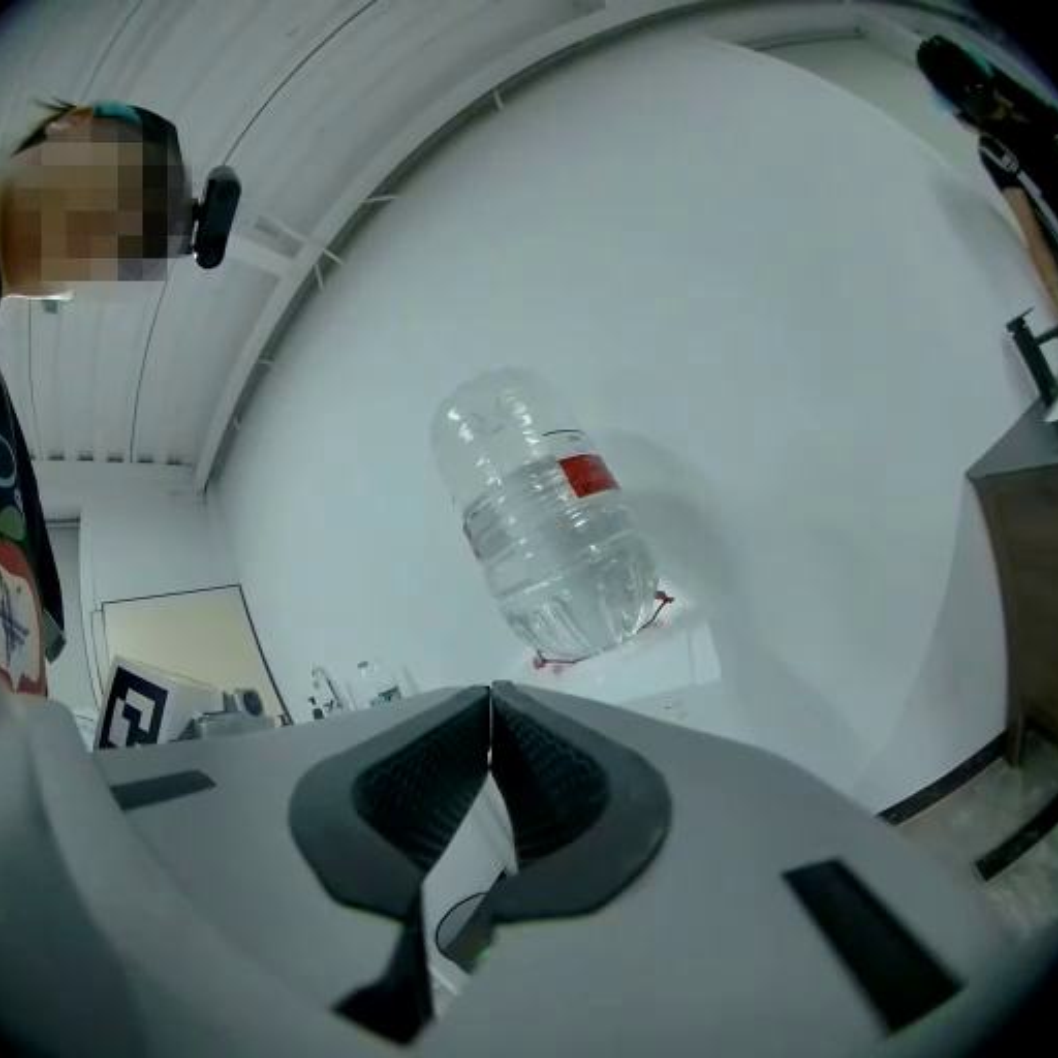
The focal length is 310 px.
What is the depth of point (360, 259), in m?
1.089
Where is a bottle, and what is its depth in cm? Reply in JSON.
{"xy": [561, 552], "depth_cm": 36.8}
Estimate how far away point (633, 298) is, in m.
0.558
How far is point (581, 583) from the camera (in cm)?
36.1
